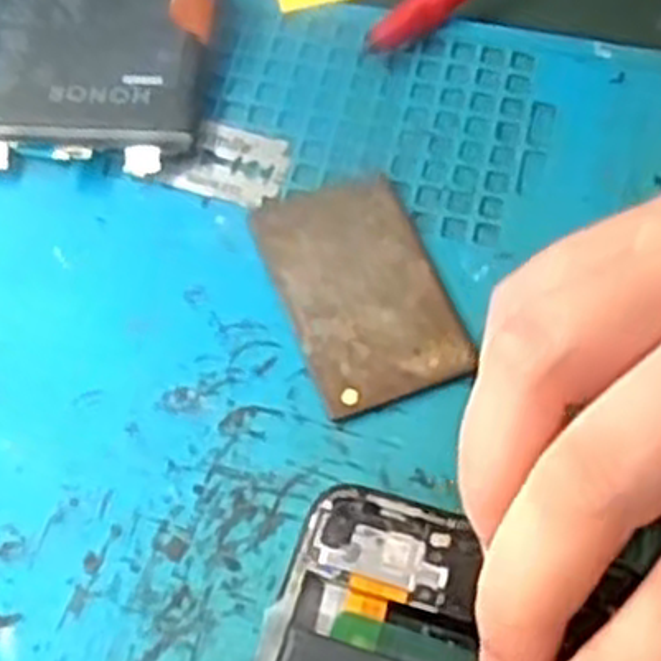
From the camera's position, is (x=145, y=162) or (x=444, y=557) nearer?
(x=444, y=557)

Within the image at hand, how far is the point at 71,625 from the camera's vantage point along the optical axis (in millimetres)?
241

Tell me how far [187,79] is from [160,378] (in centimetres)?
8.3

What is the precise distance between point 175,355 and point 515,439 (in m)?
0.095

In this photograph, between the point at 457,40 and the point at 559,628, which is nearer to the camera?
the point at 559,628

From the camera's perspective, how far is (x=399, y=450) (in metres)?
0.257

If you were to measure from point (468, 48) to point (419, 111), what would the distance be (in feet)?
0.081

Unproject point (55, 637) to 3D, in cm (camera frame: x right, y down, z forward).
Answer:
(-5.7, 6.4, 24.0)

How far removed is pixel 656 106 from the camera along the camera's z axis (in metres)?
0.301

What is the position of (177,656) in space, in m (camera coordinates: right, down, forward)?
(-0.031, 0.067, 0.237)

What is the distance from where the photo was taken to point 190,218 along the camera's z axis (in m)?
0.290

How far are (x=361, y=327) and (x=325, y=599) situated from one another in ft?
0.213

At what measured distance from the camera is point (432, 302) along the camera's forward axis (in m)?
0.273

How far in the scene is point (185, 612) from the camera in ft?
0.793

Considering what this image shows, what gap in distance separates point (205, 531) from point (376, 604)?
0.041 meters

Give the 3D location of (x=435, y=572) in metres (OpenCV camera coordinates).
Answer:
(0.022, 0.049, 0.236)

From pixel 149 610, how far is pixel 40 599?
0.023 meters

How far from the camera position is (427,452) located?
0.256m

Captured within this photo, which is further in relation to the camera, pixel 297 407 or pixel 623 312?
pixel 297 407

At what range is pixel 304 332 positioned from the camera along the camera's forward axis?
0.889 ft

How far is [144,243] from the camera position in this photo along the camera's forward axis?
28.7 cm

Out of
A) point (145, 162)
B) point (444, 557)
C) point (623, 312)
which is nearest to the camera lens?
point (623, 312)

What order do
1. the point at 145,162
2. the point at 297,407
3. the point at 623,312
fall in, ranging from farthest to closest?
the point at 145,162, the point at 297,407, the point at 623,312
